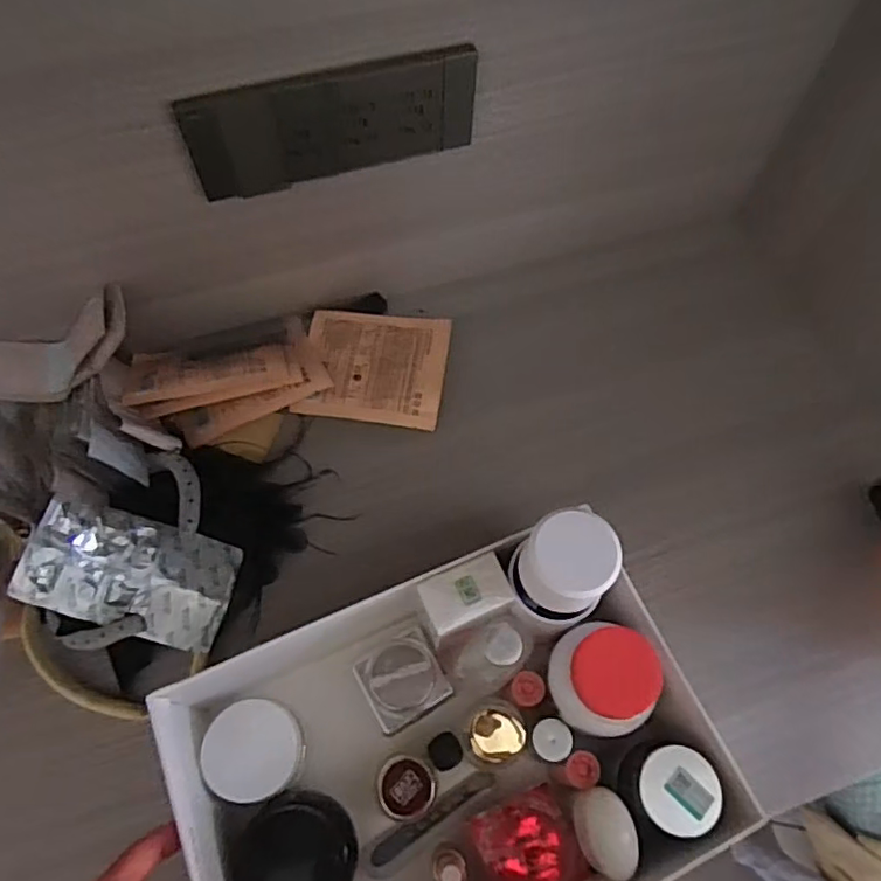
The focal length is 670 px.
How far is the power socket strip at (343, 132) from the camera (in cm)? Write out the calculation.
Edges: (187, 155), (476, 92)
Physical size ~ 19.7 cm
Apparent size = sqrt((476 - 187)**2 + (155 - 92)**2) = 296 px
Depth = focal length * physical size / apparent size = 670 * 19.7 / 296 = 44.6 cm
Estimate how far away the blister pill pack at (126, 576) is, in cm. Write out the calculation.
Edges: (21, 553), (226, 613)
Physical size ~ 14.8 cm
Apparent size = sqrt((226 - 21)**2 + (613 - 553)**2) = 214 px
Depth = focal length * physical size / apparent size = 670 * 14.8 / 214 = 46.3 cm
